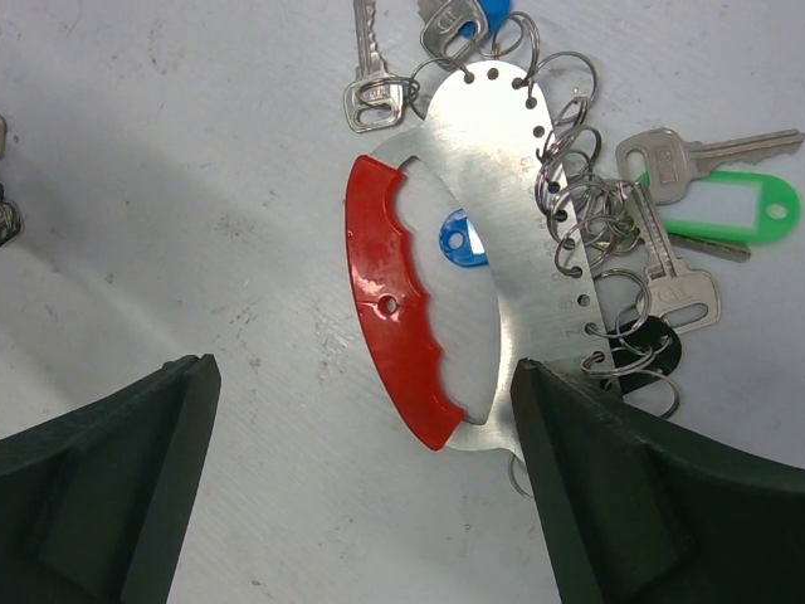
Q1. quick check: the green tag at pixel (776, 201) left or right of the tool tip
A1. right

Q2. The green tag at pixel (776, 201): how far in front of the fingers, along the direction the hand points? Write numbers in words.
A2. five centimetres

